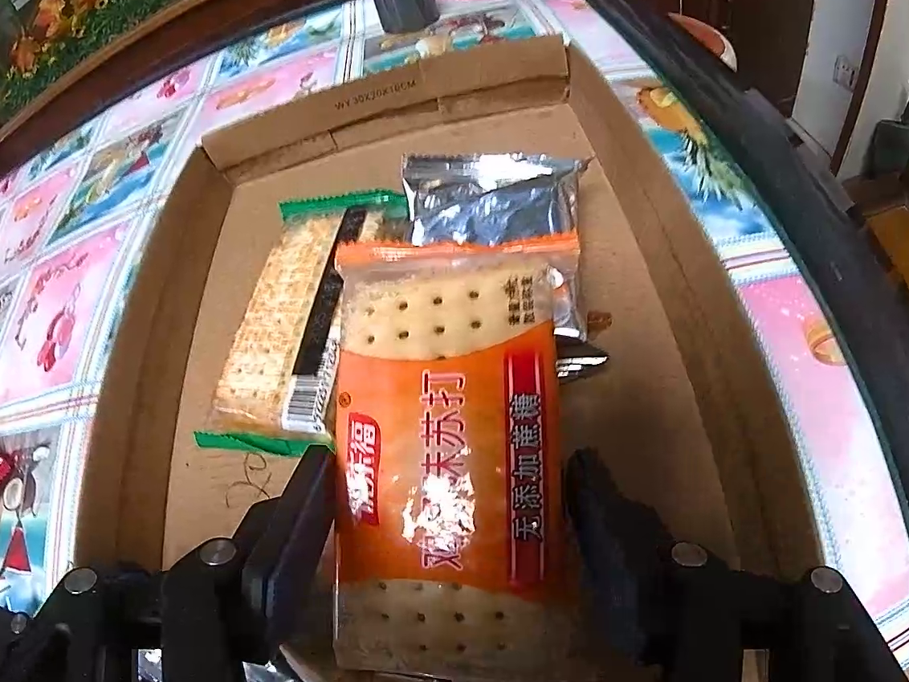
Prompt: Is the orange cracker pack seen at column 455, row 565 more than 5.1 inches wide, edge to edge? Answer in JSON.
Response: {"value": false}

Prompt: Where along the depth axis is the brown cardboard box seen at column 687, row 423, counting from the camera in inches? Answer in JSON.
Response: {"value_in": 5.5}

